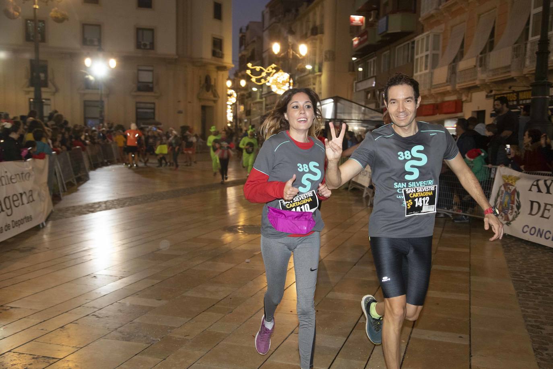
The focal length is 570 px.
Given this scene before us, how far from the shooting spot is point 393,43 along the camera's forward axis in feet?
114

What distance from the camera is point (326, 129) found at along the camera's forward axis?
21.0 metres

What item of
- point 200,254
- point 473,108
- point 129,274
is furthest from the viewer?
point 473,108

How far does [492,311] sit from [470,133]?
7.07 metres

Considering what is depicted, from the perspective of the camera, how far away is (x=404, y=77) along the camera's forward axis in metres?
3.84

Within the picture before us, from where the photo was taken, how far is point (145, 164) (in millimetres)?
27500

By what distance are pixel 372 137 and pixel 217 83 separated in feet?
161

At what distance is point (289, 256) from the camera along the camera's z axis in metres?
4.06

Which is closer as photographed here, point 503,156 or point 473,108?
point 503,156

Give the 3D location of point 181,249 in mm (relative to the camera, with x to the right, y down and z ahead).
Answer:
(-1370, 942, 8141)

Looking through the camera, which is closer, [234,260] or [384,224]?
[384,224]

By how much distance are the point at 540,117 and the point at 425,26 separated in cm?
2094

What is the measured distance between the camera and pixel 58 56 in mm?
45562

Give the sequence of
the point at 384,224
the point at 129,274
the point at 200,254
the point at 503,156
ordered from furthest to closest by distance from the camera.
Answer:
the point at 503,156 → the point at 200,254 → the point at 129,274 → the point at 384,224

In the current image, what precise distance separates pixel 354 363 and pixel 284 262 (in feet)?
3.09

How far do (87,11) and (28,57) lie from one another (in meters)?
5.91

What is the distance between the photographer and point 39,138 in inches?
520

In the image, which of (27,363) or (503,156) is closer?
(27,363)

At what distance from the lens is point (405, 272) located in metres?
3.87

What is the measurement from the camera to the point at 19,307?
17.6 feet

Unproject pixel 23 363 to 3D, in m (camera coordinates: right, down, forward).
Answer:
(-1.81, 1.28, 4.05)

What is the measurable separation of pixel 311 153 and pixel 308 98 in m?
0.41

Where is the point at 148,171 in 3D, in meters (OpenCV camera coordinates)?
(-5.34, -0.53, 23.62)
